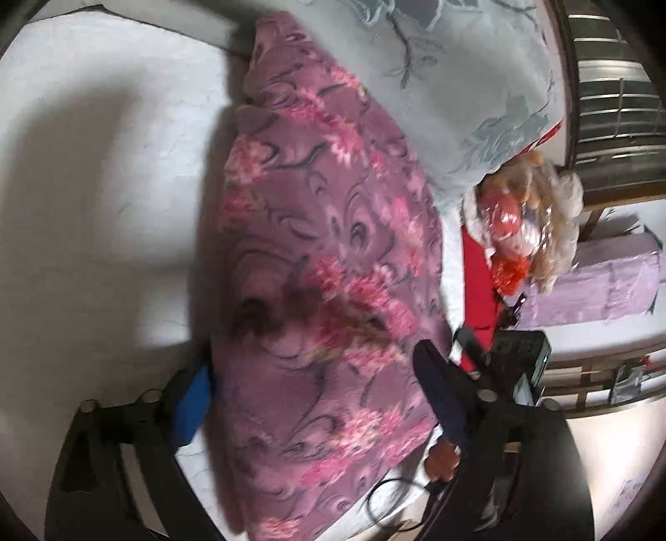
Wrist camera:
[request] Report the point-to-point distance between the grey floral quilt seen at [458, 83] and point [264, 184]. Reply in plain English.
[reply] That's roughly 8.2 in.
[request] What's the distance to the grey floral quilt seen at [458, 83] from the camera position? Reply in plain English.
[reply] 6.4 in.
[request] Give me the depth of point [301, 401]. Reply in plain English.
[reply] 3.8 in from the camera.
[request] What is the distance between the camera and point [165, 225]? Reply in plain English.
[reply] It's about 4.2 in away.
[request] Which one is less deep in the scene, point [210, 208] or point [249, 469]? Reply in plain English.
[reply] Point [249, 469] is closest.
[request] Estimate how far point [468, 106] lies from point [299, 430] in the physical scene. Reply in plain English.
[reply] They're about 11.8 in apart.
